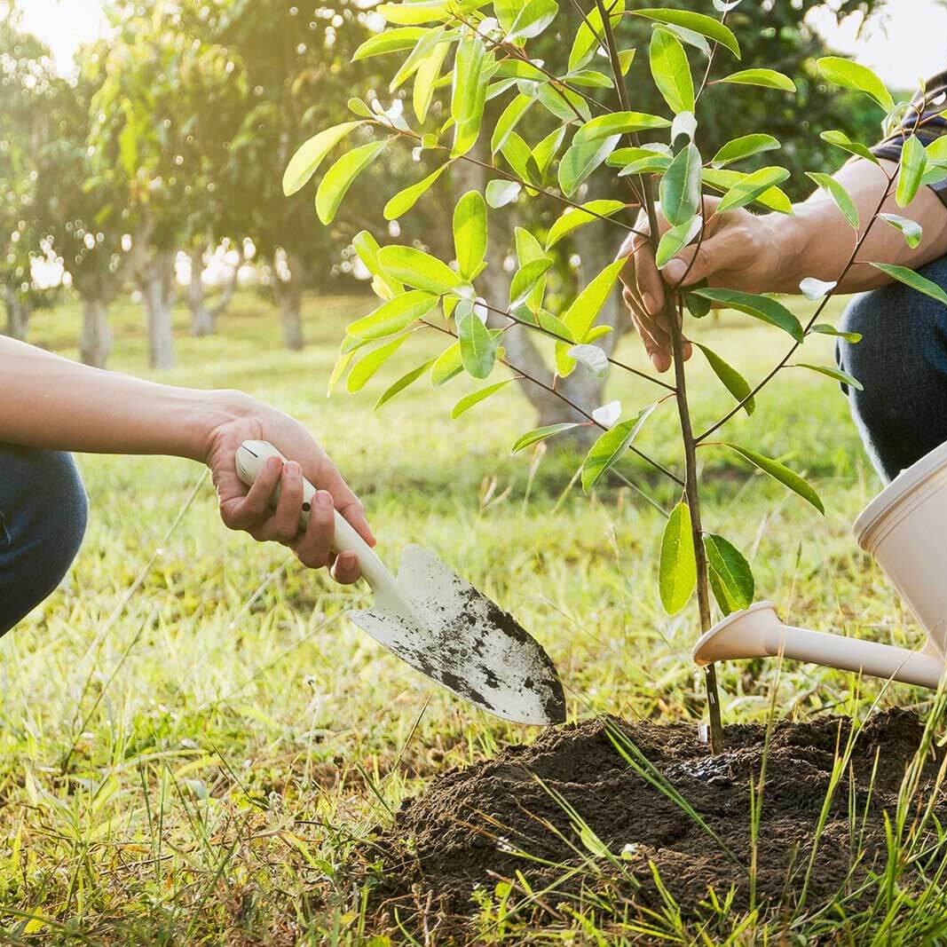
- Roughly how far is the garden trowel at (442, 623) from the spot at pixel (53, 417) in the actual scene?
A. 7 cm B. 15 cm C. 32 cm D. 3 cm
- C.
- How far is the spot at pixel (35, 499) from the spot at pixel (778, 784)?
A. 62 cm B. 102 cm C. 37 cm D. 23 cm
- A.
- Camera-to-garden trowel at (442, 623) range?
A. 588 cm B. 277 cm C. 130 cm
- C.
